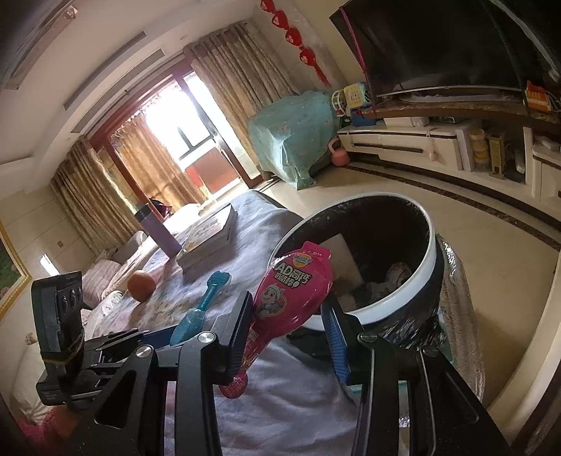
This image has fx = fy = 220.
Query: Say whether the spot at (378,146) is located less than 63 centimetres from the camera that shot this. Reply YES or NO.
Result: NO
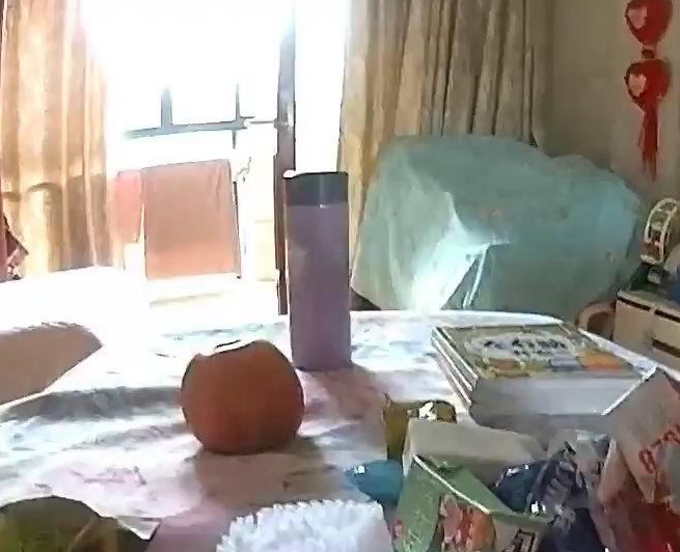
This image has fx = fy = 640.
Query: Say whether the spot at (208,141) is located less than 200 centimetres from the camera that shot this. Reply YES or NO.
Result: NO
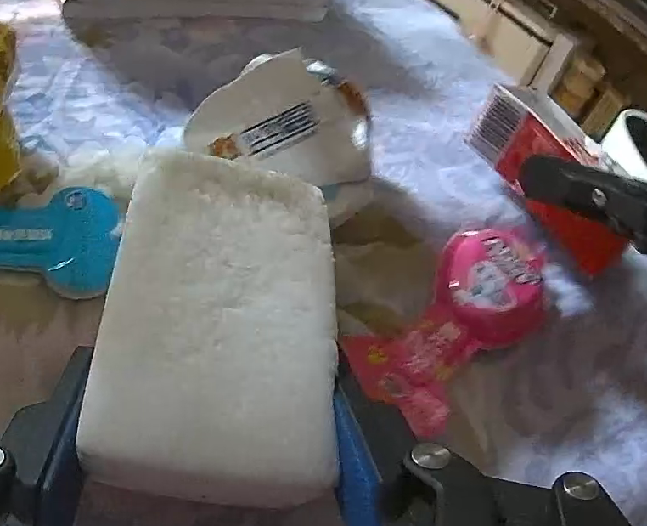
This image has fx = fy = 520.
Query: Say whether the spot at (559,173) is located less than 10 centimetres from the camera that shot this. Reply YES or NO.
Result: NO
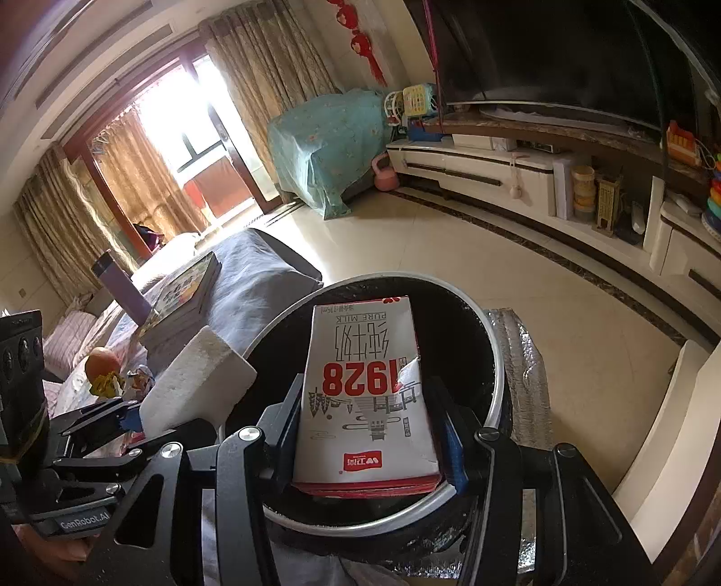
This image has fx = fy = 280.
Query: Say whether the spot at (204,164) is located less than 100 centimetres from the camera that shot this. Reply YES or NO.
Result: NO
